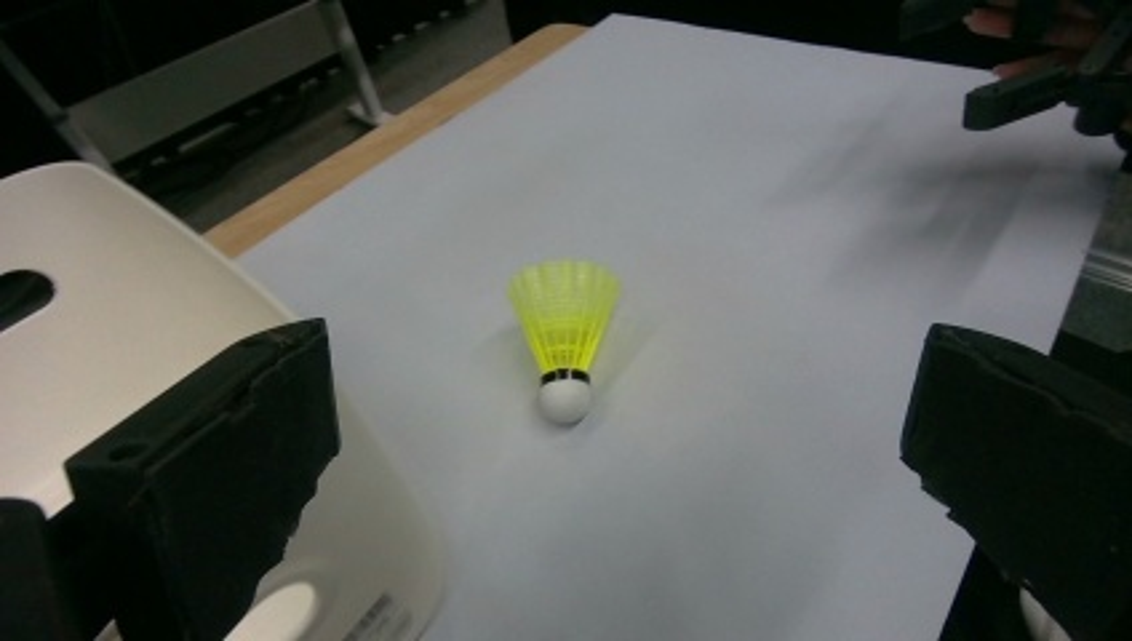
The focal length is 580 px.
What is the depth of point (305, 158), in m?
1.848
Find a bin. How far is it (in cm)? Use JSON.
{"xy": [121, 292], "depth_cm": 29.7}
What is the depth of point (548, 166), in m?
0.479
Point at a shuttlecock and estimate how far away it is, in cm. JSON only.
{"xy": [567, 332], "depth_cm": 30.7}
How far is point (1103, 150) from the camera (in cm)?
39.9
